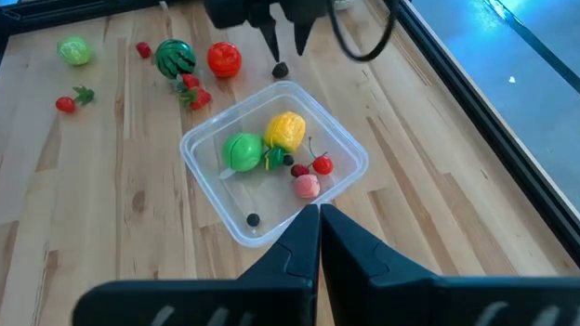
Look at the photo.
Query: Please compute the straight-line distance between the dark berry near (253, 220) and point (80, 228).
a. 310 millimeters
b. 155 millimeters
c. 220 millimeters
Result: c
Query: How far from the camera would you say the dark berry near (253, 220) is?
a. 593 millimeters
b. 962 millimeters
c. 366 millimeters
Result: c
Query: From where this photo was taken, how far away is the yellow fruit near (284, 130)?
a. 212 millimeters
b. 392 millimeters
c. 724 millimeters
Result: b
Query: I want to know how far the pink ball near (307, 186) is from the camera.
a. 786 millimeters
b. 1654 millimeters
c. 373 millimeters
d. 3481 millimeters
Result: c
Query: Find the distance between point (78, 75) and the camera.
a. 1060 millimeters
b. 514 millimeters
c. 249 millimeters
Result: b
